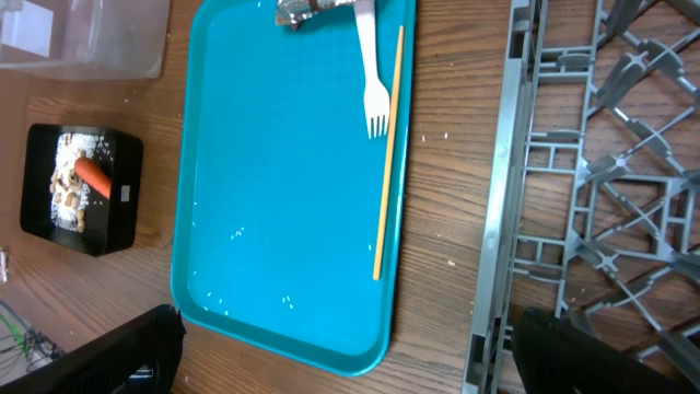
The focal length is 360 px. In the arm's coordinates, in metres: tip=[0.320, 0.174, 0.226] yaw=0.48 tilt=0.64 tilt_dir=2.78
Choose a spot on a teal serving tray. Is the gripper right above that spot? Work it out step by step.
Teal serving tray: at (273, 285)
Spot straight below the gripper: (469, 246)
Offset right in the picture ~ -0.207 m
Offset up in the picture ~ -0.056 m
Picture right, in the arm's axes = (cos(yaw), sin(yaw)) = (cos(0.48), sin(0.48)) = (0.887, 0.462)
Picture up, in the arm's axes = (-sin(yaw), cos(yaw)) = (-0.462, 0.887)
Move = offset right * picture right + offset up * picture up = -0.207 * (0.887, 0.462) + (-0.056) * (-0.462, 0.887) = (-0.158, -0.145) m
Goal = tip + move = (0.320, 0.174) + (-0.158, -0.145) = (0.162, 0.029) m
Distance to move = sqrt((-0.158)**2 + (-0.145)**2) = 0.214 m
Lined up (within 0.02 m)? 0.214 >= 0.02, so no
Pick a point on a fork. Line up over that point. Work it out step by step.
Fork: at (375, 91)
Spot straight below the gripper: (469, 246)
Offset right in the picture ~ -0.083 m
Offset up in the picture ~ 0.142 m
Picture right, in the arm's axes = (cos(yaw), sin(yaw)) = (cos(0.48), sin(0.48)) = (0.887, 0.462)
Picture up, in the arm's axes = (-sin(yaw), cos(yaw)) = (-0.462, 0.887)
Move = offset right * picture right + offset up * picture up = -0.083 * (0.887, 0.462) + 0.142 * (-0.462, 0.887) = (-0.139, 0.088) m
Goal = tip + move = (0.320, 0.174) + (-0.139, 0.088) = (0.181, 0.262) m
Distance to move = sqrt((-0.139)**2 + 0.088**2) = 0.165 m
Already lined up (within 0.02 m)? 0.165 >= 0.02, so no
